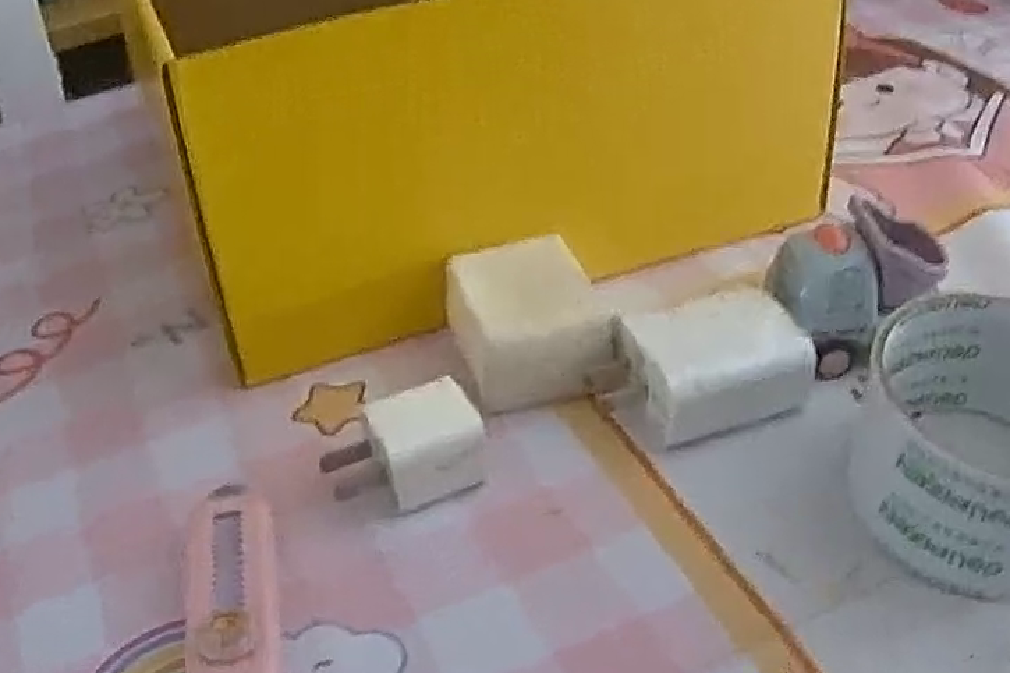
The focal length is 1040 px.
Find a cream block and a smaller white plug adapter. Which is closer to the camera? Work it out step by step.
Cream block: at (523, 322), depth ≈ 31.1 cm
Smaller white plug adapter: at (425, 443), depth ≈ 28.2 cm
Compare the depths: 28.2 < 31.1
Closer to the camera: smaller white plug adapter
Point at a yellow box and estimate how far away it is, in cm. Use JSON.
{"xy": [502, 169], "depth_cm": 32.3}
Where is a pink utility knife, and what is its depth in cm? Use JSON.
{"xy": [233, 608], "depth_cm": 25.4}
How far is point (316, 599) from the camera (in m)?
0.275
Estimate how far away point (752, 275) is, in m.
0.367
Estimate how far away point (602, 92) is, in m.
0.318
